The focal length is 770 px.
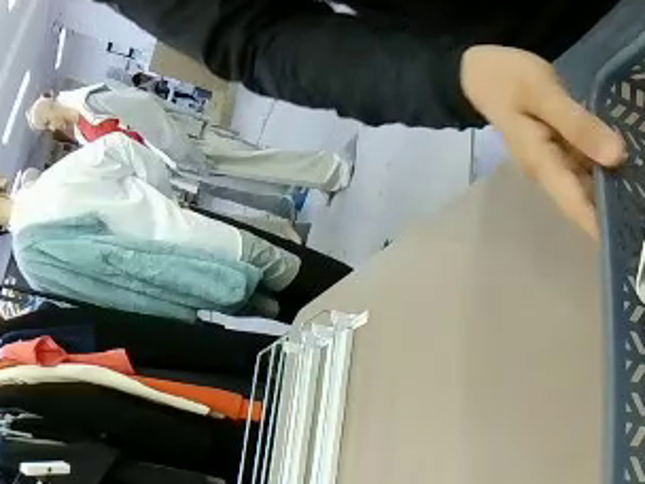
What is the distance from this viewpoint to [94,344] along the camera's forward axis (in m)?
1.974

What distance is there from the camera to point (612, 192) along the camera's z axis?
1.421 feet

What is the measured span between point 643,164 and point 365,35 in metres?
0.258

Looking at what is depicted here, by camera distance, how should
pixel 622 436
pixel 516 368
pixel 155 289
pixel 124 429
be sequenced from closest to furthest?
pixel 622 436 < pixel 516 368 < pixel 124 429 < pixel 155 289

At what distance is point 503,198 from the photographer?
2.707 ft

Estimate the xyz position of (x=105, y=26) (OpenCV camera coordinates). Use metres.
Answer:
(-1.626, -1.676, 5.571)

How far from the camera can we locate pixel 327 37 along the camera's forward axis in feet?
2.098

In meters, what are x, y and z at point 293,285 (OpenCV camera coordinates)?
(-0.083, 0.126, 2.238)

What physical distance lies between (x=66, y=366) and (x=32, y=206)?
1.422 ft

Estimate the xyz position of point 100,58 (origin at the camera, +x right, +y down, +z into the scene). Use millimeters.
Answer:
(-1663, -1430, 5602)

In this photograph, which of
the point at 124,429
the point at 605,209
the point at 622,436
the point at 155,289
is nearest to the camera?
the point at 622,436

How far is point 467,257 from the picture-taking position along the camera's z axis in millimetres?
858

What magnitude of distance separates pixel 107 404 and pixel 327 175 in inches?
73.22

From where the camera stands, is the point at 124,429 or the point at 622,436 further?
the point at 124,429

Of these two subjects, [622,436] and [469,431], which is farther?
[469,431]

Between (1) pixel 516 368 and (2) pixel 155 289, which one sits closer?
(1) pixel 516 368

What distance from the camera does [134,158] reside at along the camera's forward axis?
6.893ft

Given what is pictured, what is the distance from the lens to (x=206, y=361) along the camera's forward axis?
6.836 feet

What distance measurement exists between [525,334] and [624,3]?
0.349 meters

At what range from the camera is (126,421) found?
6.005 ft

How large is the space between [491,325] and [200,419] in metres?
1.281

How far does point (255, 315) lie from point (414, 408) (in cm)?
138.4

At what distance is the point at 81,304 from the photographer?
6.672 feet
